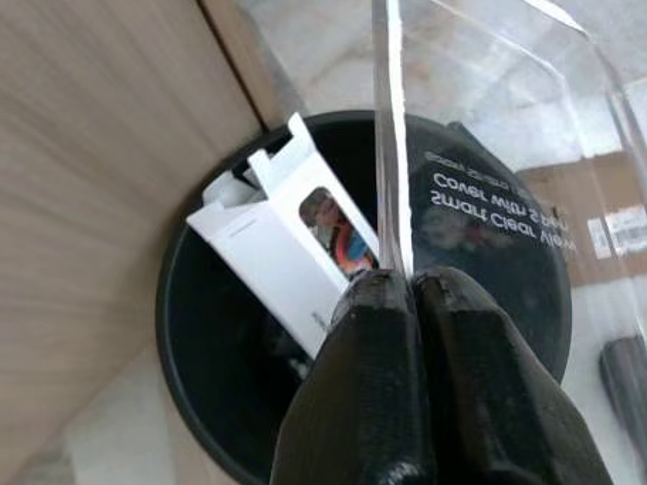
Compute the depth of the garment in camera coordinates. I don't see the garment anywhere in the frame.
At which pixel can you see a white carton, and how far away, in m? (283,257), 0.434 metres
